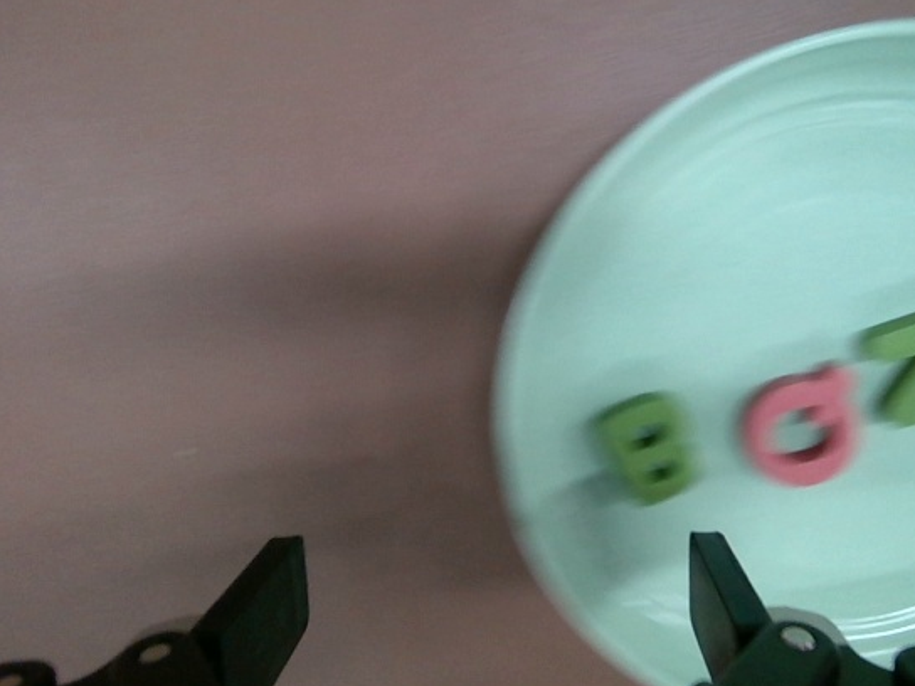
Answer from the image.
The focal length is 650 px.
Is the gripper to the left of the mint green plate located at column 867, row 175 in the image?
A) Yes
B) No
A
Work out how far the mint green plate located at column 867, row 175 is from the camera's viewpoint.
A) 8.5 cm
B) 17.6 cm
B
To aim the TCP right at the mint green plate located at column 867, row 175, is that up or down in the image?
A) down
B) up
B
